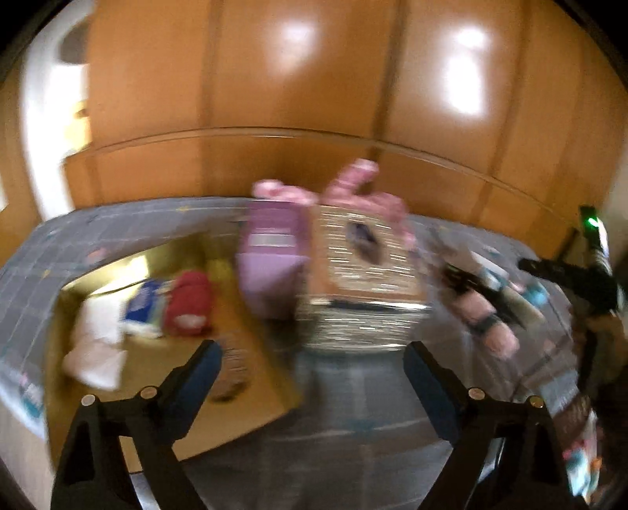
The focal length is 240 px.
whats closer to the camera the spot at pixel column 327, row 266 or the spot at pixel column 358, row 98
The spot at pixel column 327, row 266.
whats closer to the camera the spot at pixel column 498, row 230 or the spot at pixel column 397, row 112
The spot at pixel column 397, row 112.
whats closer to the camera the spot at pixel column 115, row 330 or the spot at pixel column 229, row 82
The spot at pixel column 115, row 330.
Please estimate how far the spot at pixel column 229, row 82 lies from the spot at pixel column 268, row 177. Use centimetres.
24.7cm
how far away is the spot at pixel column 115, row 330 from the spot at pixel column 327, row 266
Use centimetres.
I get 28.2cm.
